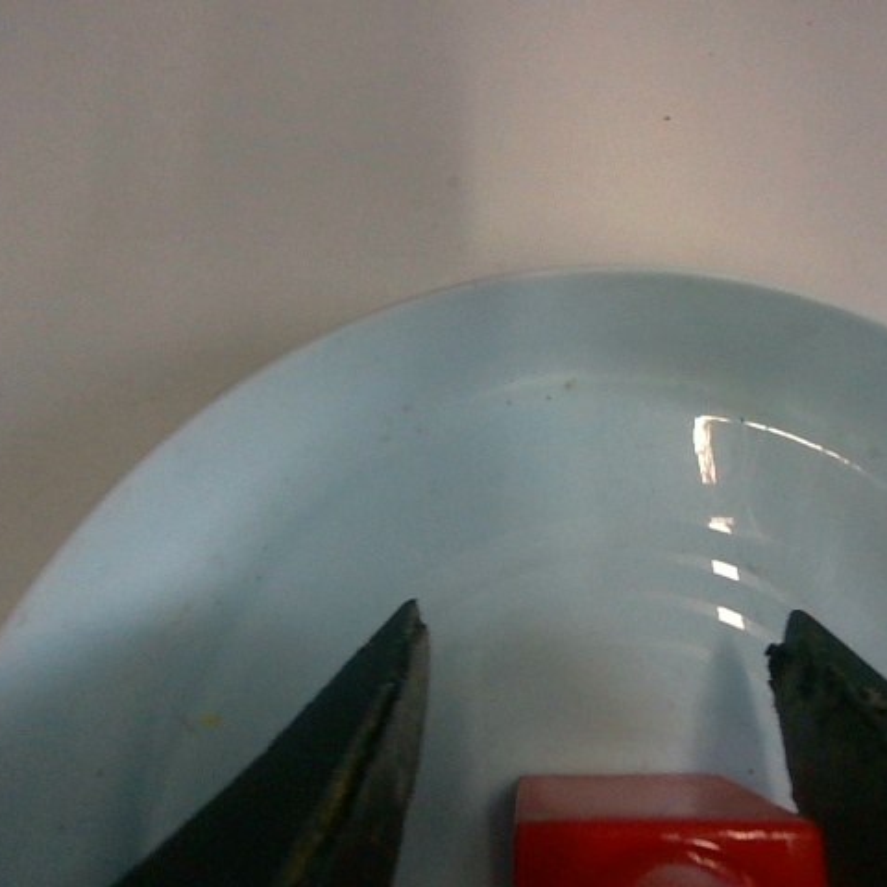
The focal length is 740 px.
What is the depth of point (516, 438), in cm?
12.6
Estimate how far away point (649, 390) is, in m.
0.127
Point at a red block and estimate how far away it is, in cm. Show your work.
Location: (586, 830)
Edges: (516, 830), (815, 830)
Apparent size = 815 − 516 = 299 px
Physical size ≈ 3.1 cm
Depth = focal length × physical size / apparent size = 740 × 3.1 / 299 = 7.7 cm
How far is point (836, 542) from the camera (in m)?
0.119
